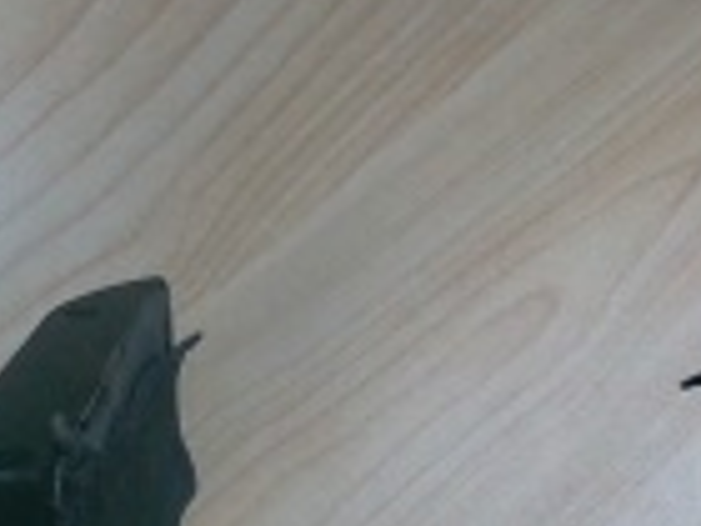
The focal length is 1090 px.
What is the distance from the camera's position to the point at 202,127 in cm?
23.2

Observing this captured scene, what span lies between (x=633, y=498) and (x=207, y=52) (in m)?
0.131

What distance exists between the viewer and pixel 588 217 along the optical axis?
0.241 meters

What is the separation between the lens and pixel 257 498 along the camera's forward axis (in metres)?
0.214

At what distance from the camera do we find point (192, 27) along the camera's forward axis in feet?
0.779

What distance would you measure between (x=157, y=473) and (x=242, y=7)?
0.159 metres

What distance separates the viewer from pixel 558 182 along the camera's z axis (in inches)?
9.55

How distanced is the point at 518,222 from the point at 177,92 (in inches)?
3.05

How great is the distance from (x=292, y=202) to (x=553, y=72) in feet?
0.222

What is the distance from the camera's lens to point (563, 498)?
0.735ft

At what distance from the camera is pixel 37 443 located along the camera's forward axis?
0.078 meters

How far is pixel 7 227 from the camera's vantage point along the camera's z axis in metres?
0.220

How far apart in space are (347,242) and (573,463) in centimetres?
6.7

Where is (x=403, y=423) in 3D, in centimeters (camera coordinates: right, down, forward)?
(1.1, 3.3, 22.3)

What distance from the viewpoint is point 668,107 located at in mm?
252

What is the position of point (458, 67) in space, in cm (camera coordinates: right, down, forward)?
(2.4, -4.3, 24.5)

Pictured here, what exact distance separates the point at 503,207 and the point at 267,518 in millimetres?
84

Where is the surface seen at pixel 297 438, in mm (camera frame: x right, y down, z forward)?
(-10, 36, 218)
